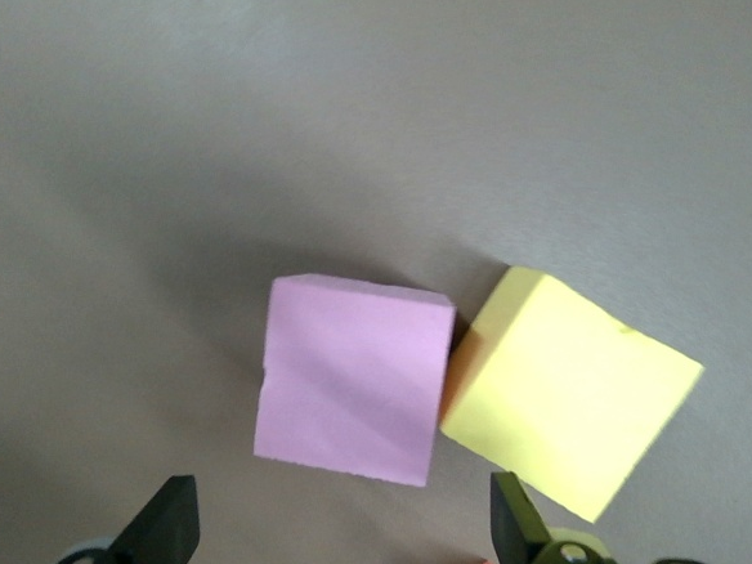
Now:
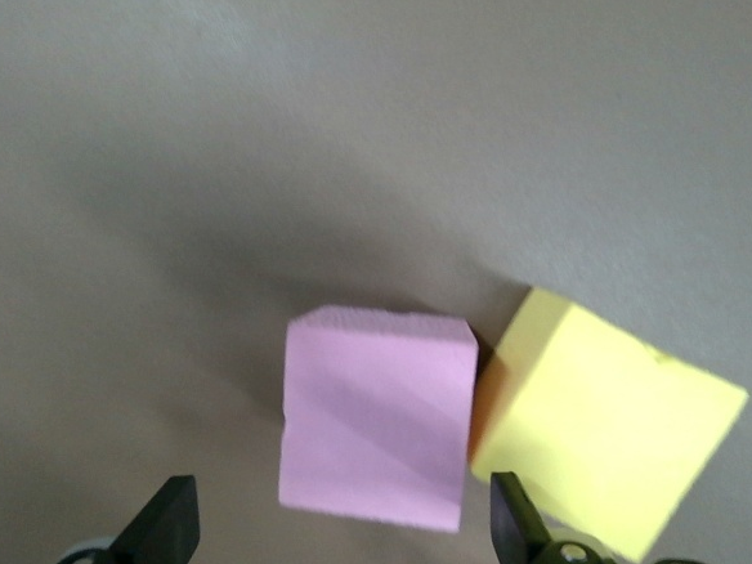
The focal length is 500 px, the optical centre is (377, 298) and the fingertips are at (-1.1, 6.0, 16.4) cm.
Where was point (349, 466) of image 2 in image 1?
[325, 419]
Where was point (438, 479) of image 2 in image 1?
[409, 435]
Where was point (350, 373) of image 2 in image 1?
[331, 328]
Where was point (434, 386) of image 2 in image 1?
[411, 345]
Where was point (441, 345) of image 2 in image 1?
[419, 307]
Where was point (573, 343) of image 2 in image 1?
[544, 310]
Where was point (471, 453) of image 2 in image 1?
[443, 414]
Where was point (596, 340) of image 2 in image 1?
[566, 308]
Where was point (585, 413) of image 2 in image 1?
[551, 380]
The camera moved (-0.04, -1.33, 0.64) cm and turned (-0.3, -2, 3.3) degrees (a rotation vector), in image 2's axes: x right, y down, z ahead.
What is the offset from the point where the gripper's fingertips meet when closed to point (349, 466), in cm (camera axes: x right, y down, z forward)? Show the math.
Match in image 1: (325, 419)
Lens distortion: small
Without the rotation = (325, 419) rotated by (0.3, 2, -3.3) degrees = (350, 418)
Shift in y = 418 - 466 = -48 px
Pixels from centre = 418 - 298 = 120 px
Depth = (focal length * move down - pixels from centre * move ahead) / shift = (500 * (-1.33) - 120 * 0.64) / (-48) = (-665 - 76.8) / (-48) = -741.8 / (-48) = 15.5 cm
Right of the camera = (x - centre x) * depth / focal length = (349 - 377) * 15.5 / 500 = -0.9 cm
Down from the camera = (y - centre y) * depth / focal length = (466 - 298) * 15.5 / 500 = 5.2 cm
From the fingertips = (right, down, depth) - fingertips = (-0.9, 5.2, 15.5) - (-1.1, 6.0, 16.4) = (0.2, -0.8, -0.9) cm
Between the fingers? yes
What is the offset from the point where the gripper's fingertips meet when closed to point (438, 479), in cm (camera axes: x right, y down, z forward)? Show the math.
Match in image 1: (409, 435)
Lens distortion: small
Without the rotation = (409, 435) rotated by (0.3, 2, -3.3) degrees = (434, 430)
Shift in y = 430 - 479 = -49 px
Pixels from centre = 430 - 298 = 132 px
Depth = (focal length * move down - pixels from centre * move ahead) / shift = (500 * (-1.33) - 132 * 0.64) / (-49) = (-665 - 84.48) / (-49) = -749.48 / (-49) = 15.3 cm
Right of the camera = (x - centre x) * depth / focal length = (438 - 377) * 15.3 / 500 = 1.9 cm
Down from the camera = (y - centre y) * depth / focal length = (479 - 298) * 15.3 / 500 = 5.5 cm
From the fingertips = (right, down, depth) - fingertips = (1.9, 5.5, 15.3) - (-1.1, 6.0, 16.4) = (3.0, -0.5, -1.1) cm
Between the fingers? maybe
